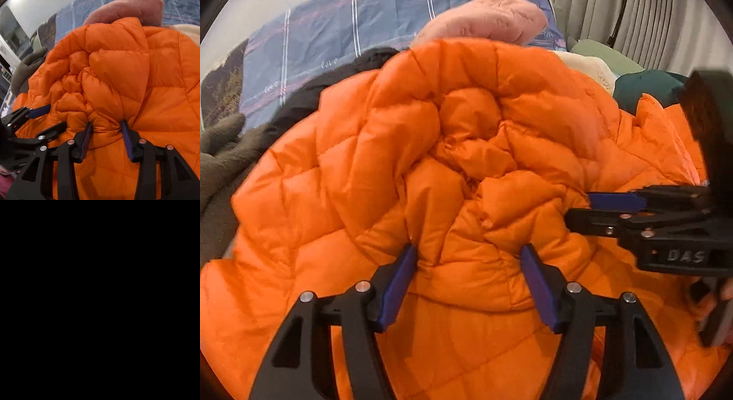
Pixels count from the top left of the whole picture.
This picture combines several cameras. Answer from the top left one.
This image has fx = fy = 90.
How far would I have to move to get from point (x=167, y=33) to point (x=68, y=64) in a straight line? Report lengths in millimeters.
180 mm
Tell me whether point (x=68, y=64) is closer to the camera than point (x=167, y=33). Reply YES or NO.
NO
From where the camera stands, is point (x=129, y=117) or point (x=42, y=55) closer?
point (x=129, y=117)
